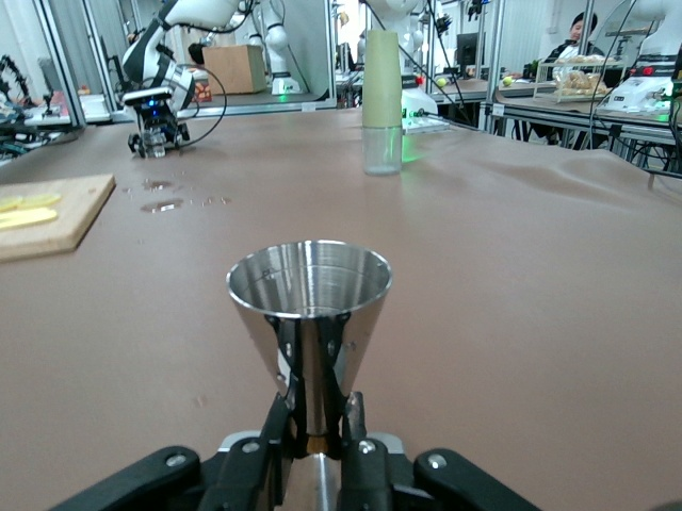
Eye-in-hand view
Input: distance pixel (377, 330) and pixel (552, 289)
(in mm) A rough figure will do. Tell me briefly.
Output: From pixel (377, 330) to pixel (552, 289) it is 170 mm.
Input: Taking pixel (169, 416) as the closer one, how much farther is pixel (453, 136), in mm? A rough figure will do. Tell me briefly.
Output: From the camera, pixel (453, 136) is more distant than pixel (169, 416) by 847 mm.
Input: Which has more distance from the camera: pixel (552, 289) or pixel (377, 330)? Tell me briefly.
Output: Out of pixel (377, 330) and pixel (552, 289), the one further from the camera is pixel (552, 289).
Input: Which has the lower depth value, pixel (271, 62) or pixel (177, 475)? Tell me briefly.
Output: Depth-wise, of pixel (271, 62) and pixel (177, 475), the nearer is pixel (177, 475).
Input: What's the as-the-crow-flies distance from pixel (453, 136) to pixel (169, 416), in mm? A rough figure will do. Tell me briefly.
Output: The 3D distance between pixel (453, 136) and pixel (169, 416) comes to 1023 mm.
